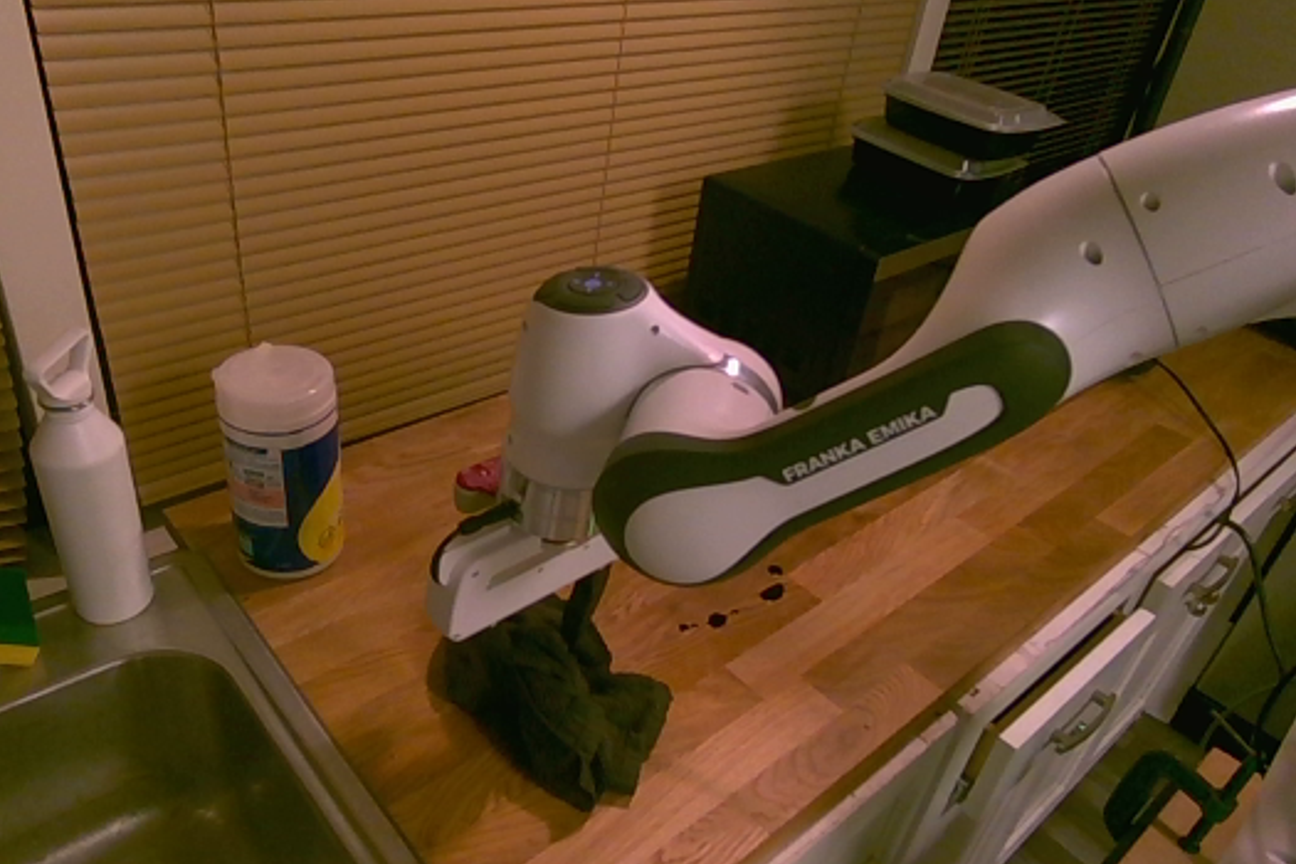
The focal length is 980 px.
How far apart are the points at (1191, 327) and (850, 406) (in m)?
0.168
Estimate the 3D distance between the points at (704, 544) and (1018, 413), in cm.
17.1
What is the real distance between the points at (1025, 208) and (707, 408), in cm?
19.6
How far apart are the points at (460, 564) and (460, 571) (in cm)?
0.5
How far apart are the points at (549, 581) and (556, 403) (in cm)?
17.3
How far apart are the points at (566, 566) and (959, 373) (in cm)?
34.1
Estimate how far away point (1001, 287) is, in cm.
48.9
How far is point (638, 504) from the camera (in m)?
0.539
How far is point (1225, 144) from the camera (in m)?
0.458
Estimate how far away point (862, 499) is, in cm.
52.3
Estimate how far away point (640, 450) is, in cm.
54.7
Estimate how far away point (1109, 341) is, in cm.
48.8
